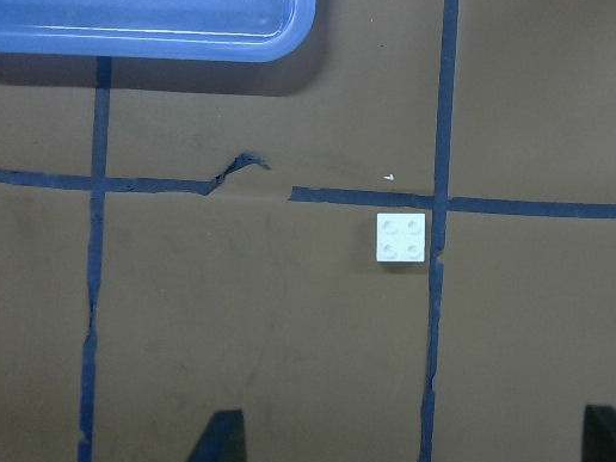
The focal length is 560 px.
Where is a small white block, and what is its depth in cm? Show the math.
Location: (400, 233)
Opposite edges: (376, 237), (424, 237)
Size in the image = 424 − 376 = 48 px
Real size ≈ 3.1 cm
Distance = focal length × real size ÷ size in the image = 560 × 3.1 ÷ 48 = 36.2 cm
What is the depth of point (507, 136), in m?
0.386
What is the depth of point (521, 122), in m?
0.386
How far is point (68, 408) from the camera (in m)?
0.385
